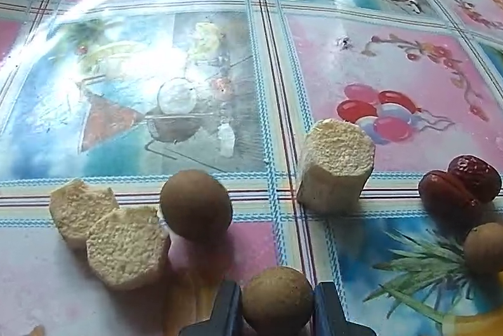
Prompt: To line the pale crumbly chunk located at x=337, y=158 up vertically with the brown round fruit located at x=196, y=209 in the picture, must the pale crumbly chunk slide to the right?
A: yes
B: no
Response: B

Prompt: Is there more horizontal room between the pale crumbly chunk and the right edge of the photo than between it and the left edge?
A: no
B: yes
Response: A

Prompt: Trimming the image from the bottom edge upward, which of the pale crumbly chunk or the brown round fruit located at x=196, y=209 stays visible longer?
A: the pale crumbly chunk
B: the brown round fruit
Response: A

